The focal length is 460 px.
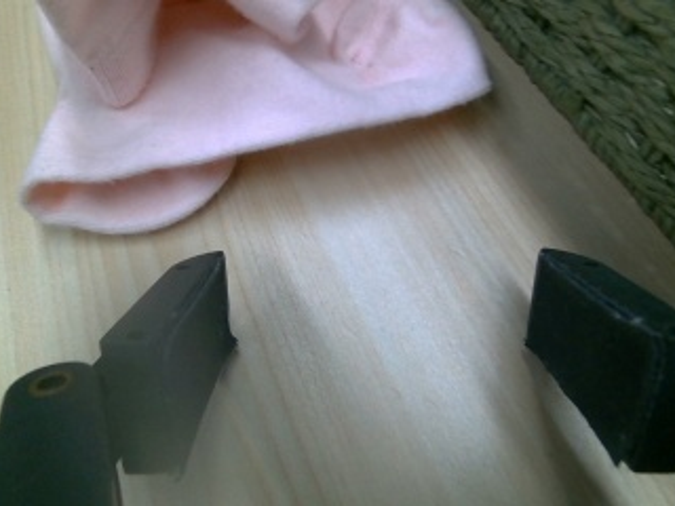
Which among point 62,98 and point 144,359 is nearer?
point 144,359

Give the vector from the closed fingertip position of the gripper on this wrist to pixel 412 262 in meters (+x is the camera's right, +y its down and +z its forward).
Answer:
(0.009, -0.006, 0.001)

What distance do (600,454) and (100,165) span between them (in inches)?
5.11

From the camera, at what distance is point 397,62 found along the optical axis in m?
0.133

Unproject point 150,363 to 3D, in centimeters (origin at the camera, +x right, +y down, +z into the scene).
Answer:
(-2.5, 1.5, 6.2)

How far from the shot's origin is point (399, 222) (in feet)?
0.386

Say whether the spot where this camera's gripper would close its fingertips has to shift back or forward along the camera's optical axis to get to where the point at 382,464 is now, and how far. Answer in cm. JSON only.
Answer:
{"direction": "back", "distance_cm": 1.8}

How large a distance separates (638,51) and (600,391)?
78 millimetres

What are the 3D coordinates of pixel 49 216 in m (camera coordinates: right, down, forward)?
(-0.071, -0.009, 0.113)

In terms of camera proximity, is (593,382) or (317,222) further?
(317,222)

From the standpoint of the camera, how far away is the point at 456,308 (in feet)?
0.354

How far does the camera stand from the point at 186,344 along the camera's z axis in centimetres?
7.1

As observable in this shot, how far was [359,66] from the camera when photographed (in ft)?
0.463

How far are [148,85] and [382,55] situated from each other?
0.223 ft

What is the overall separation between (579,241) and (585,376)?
0.164ft

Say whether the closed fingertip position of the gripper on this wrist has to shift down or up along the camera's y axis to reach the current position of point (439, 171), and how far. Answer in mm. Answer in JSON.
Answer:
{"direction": "up", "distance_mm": 30}

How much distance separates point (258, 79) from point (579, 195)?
0.088 metres

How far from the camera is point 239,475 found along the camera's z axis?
94 millimetres

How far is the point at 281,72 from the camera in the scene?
115 millimetres

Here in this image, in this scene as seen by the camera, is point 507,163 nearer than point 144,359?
No

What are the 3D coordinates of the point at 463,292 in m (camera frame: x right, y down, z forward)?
(0.030, 0.009, 0.110)

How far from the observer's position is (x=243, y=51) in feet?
0.392

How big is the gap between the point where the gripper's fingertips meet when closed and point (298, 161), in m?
0.041

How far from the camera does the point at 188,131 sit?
0.376ft

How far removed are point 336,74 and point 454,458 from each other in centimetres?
10.7
